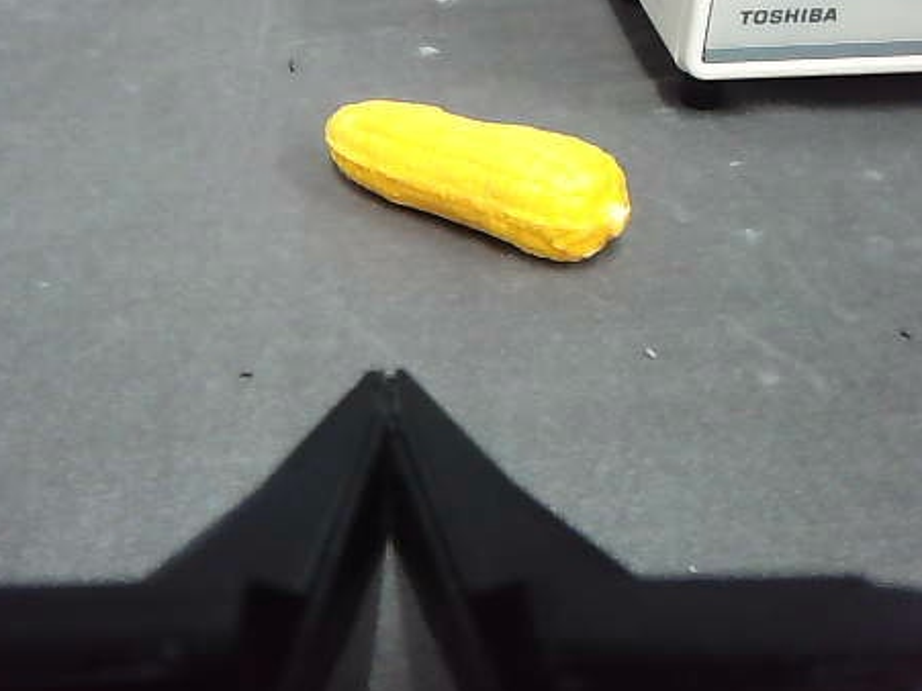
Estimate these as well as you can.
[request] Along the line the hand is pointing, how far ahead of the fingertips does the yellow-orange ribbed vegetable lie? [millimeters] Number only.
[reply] 204
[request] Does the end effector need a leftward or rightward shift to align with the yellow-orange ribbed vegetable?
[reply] right
